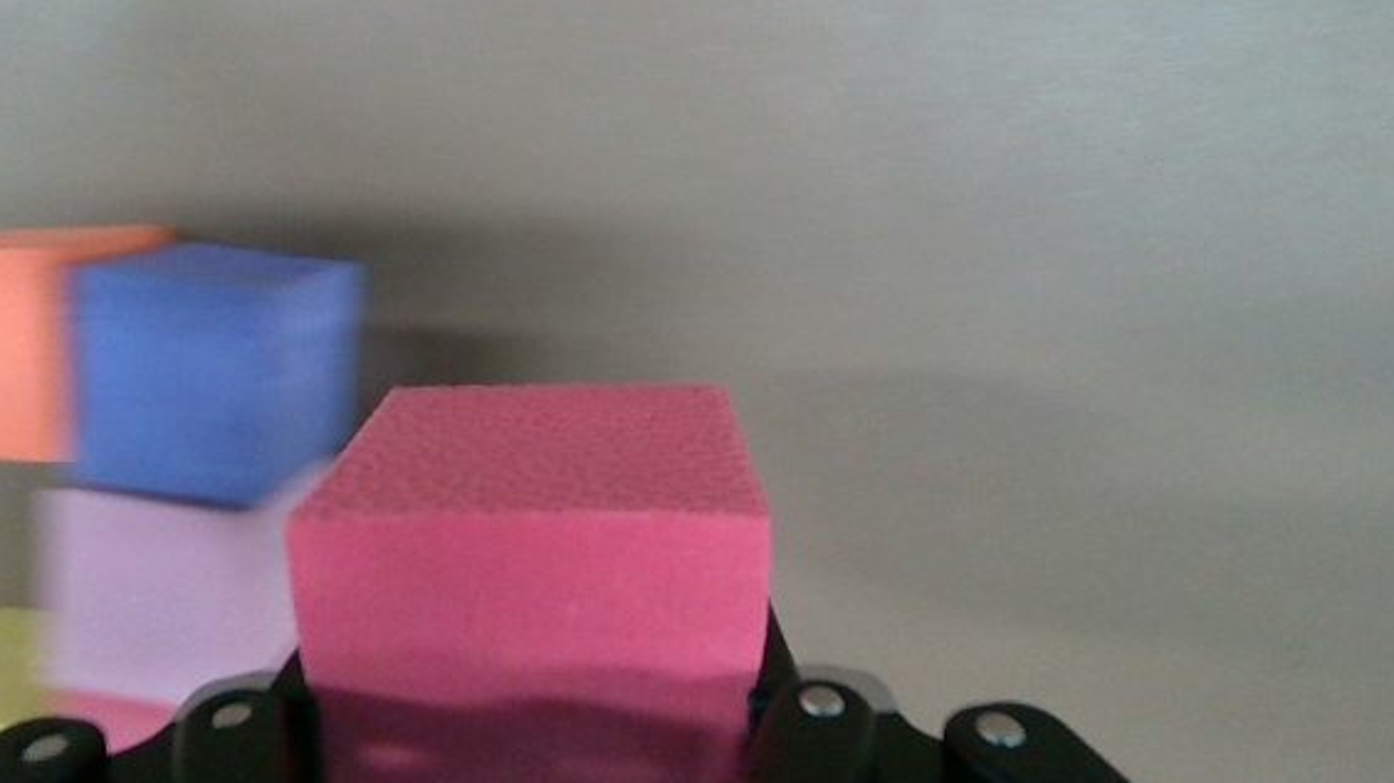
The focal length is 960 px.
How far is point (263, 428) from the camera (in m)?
0.261
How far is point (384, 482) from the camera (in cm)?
13.1
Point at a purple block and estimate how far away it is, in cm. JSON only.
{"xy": [161, 594], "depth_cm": 26.6}
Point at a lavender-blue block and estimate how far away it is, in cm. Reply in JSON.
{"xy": [211, 351], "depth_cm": 25.9}
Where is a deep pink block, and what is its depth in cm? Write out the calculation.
Location: (530, 564)
Endpoints: (297, 616), (764, 616)
Size in the image = 764 - 297 = 467 px
Real size ≈ 6.0 cm
Distance = focal length * real size / size in the image = 960 * 6.0 / 467 = 12.3 cm
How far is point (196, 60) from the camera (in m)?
0.313
